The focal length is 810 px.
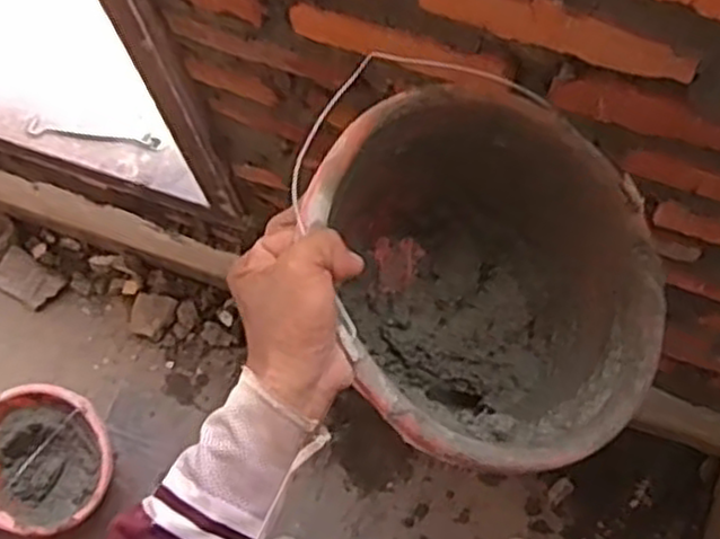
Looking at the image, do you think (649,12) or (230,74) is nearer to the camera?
(649,12)

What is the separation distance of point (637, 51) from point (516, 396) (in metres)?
0.259

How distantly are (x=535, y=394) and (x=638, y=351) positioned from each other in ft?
0.324

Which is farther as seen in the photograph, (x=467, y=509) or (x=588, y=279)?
(x=467, y=509)

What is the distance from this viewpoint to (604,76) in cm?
60.6

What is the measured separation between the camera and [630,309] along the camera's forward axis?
0.534m

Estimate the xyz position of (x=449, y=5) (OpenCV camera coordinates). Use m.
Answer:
(0.064, -0.188, 0.585)

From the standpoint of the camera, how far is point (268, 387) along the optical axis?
43.5 centimetres

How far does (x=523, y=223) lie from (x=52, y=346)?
4.225 ft

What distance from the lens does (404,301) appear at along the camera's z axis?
61.6cm

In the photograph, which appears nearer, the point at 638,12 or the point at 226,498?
the point at 226,498

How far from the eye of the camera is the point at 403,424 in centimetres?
46.6

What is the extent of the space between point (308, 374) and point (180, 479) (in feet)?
0.300

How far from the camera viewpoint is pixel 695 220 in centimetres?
74.0

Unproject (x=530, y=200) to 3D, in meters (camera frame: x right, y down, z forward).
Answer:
(0.129, -0.052, 0.611)

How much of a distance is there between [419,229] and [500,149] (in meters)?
0.105

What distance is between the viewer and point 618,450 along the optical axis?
4.777 feet

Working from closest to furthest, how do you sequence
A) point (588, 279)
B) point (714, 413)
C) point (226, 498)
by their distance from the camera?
1. point (226, 498)
2. point (588, 279)
3. point (714, 413)

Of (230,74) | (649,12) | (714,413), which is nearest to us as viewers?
(649,12)

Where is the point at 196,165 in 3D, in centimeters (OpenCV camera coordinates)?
(-21.0, -13.4, 106.0)

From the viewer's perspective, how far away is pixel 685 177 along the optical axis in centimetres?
68.6

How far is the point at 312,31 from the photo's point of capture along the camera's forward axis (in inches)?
27.26

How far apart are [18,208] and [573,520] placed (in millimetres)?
1279
